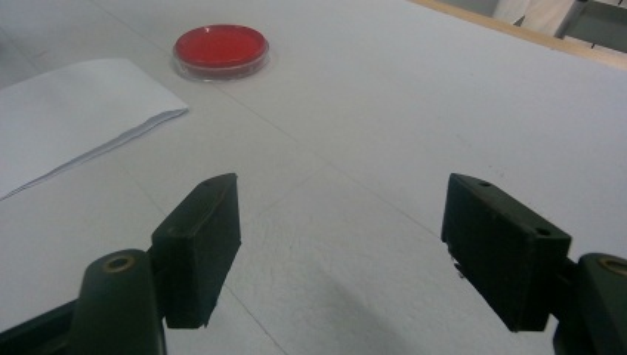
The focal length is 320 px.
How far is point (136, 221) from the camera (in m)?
0.163
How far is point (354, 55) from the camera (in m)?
0.299
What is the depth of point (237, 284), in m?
0.143
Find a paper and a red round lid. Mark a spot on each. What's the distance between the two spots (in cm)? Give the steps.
Paper: at (74, 111), depth ≈ 21.2 cm
Red round lid: at (216, 46), depth ≈ 27.1 cm
Difference across the image ≈ 10.2 cm
Depth difference = 27.1 − 21.2 = 5.9 cm
Distance = √(difference across the image² + depth difference²) = √(10.2² + 5.9²) = 11.8 cm
